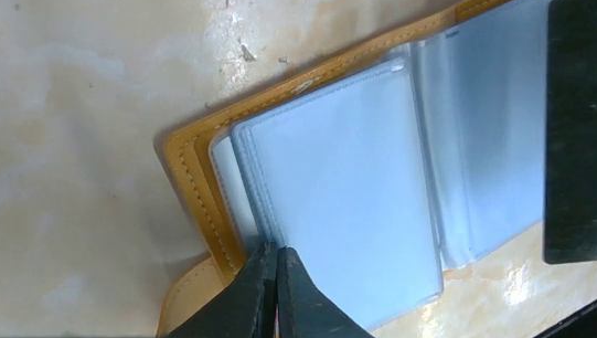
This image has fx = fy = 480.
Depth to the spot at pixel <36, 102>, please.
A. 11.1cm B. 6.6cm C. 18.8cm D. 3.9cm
A.
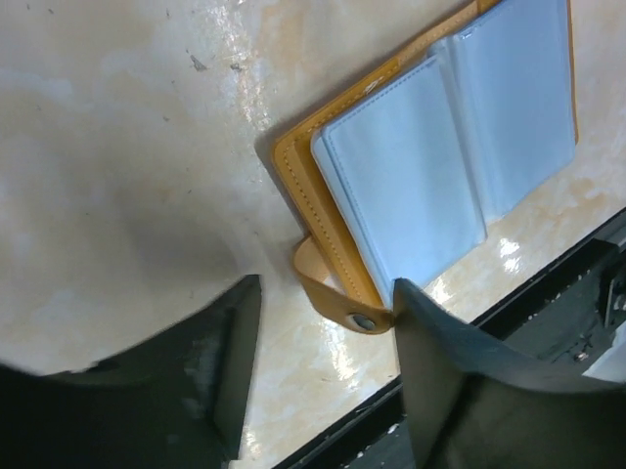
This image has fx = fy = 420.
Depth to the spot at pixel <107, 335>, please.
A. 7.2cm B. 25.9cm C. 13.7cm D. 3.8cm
C.
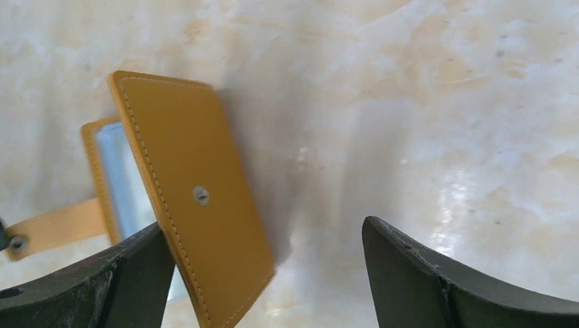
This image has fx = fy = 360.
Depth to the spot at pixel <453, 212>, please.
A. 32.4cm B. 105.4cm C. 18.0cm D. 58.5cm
C.
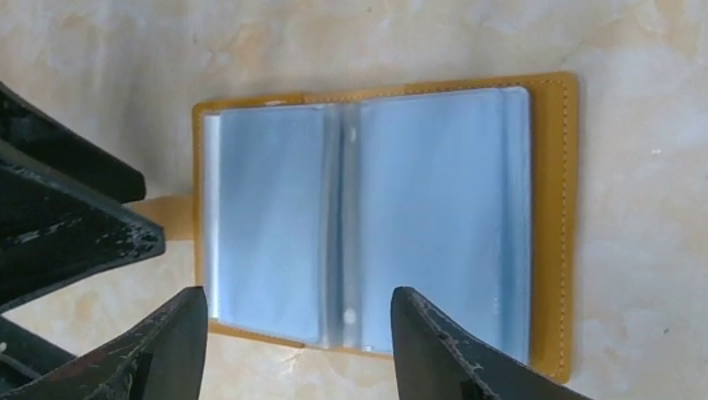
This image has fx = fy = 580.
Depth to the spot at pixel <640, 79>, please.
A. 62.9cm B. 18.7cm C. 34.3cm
B.
